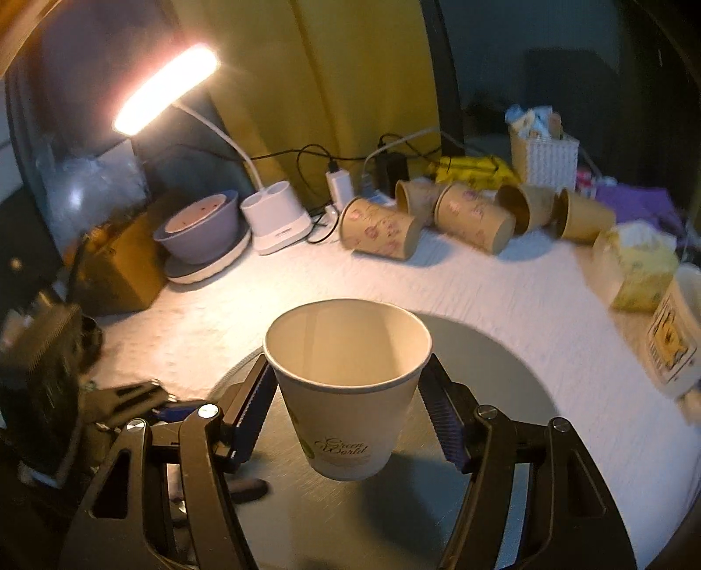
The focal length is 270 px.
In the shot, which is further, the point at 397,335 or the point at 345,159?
the point at 345,159

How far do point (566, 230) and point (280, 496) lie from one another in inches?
15.66

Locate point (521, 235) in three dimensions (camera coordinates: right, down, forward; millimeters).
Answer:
(218, -64, 285)

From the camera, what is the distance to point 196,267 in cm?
39.0

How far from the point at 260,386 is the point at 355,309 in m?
0.060

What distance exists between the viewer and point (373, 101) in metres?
0.325

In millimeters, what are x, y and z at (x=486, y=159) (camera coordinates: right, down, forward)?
(217, -198, 348)

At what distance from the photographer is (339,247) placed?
0.378 m

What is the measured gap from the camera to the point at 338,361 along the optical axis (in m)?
0.134

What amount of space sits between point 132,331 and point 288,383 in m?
0.409

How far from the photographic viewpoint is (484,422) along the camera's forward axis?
2.70 inches

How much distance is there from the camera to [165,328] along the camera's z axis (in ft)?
1.053

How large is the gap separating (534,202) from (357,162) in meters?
0.263

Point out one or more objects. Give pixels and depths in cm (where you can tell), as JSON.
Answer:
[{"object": "round grey metal disc", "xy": [503, 373], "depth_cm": 18.1}, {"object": "white paper cup", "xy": [345, 386]}, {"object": "plate", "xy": [210, 272], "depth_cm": 37.9}, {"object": "lit desk lamp", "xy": [166, 88], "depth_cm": 18.3}, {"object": "white basket", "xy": [546, 158], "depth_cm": 27.4}, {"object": "tissue box", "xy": [635, 267]}]

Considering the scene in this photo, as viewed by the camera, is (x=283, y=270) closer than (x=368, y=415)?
No

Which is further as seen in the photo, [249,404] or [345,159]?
[345,159]

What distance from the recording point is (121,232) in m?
0.314

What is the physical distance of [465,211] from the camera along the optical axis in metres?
0.282
